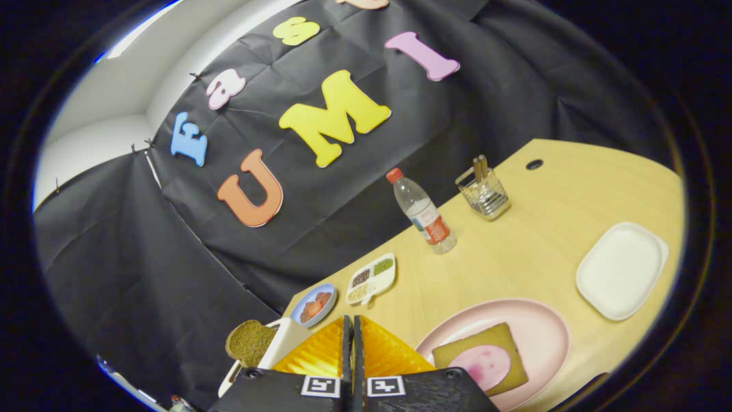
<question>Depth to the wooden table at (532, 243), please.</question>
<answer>It's about 299 millimetres away.</answer>
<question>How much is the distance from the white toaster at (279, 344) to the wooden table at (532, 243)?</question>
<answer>It comes to 442 millimetres.</answer>
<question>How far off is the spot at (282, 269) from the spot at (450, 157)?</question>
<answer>About 888 millimetres, straight-line.</answer>
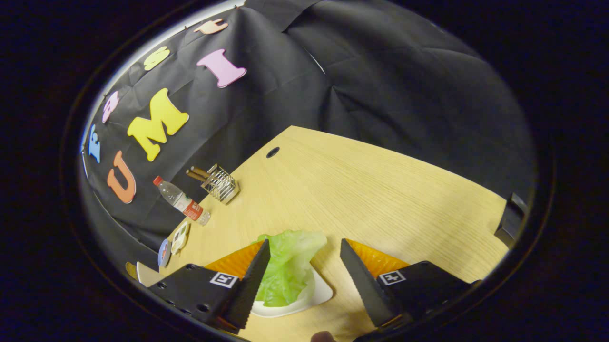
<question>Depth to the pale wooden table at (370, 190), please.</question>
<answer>It's about 208 millimetres away.</answer>
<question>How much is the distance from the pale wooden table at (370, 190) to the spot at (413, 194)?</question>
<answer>It comes to 65 millimetres.</answer>
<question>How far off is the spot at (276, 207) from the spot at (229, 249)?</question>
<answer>About 154 millimetres, straight-line.</answer>
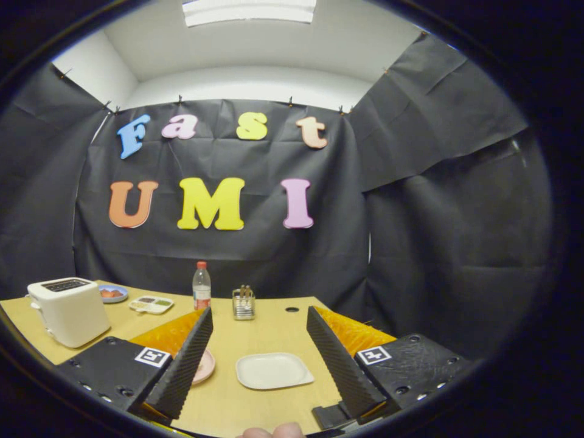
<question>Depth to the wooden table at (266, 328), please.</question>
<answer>It's about 519 millimetres away.</answer>
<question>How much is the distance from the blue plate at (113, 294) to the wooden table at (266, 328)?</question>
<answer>It comes to 642 millimetres.</answer>
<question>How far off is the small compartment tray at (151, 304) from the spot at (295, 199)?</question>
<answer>About 930 millimetres, straight-line.</answer>
